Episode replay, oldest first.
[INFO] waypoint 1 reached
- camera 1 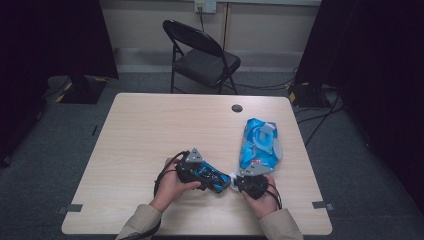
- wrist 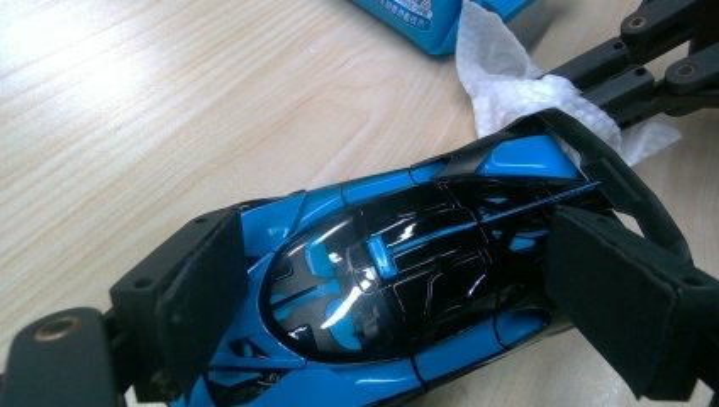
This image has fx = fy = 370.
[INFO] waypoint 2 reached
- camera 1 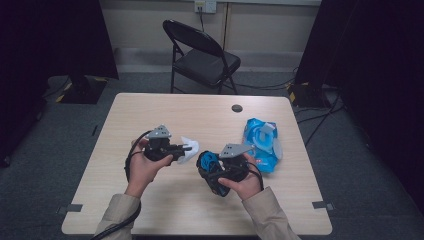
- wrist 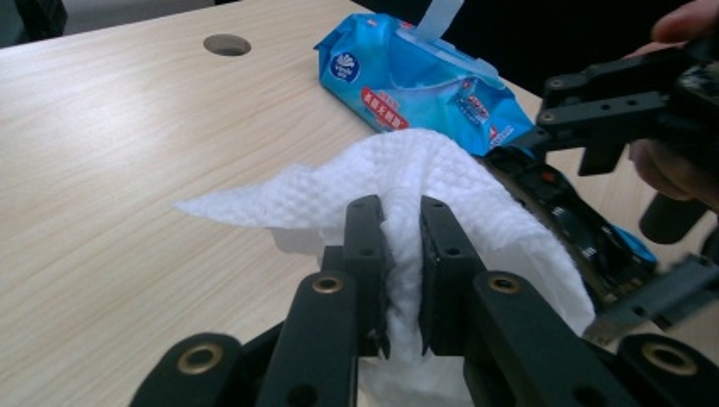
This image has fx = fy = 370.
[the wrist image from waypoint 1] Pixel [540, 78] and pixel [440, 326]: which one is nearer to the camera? Pixel [440, 326].
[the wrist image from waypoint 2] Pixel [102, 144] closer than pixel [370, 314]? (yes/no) No.
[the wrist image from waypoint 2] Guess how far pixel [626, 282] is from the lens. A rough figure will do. Around 13 cm.
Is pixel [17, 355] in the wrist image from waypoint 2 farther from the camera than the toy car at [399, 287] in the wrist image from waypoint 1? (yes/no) Yes.
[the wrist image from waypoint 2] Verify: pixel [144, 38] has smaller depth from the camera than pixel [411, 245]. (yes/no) No.
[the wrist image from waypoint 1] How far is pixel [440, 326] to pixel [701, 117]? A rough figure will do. Around 19 cm.
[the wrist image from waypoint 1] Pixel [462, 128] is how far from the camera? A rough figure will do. Around 17 cm.
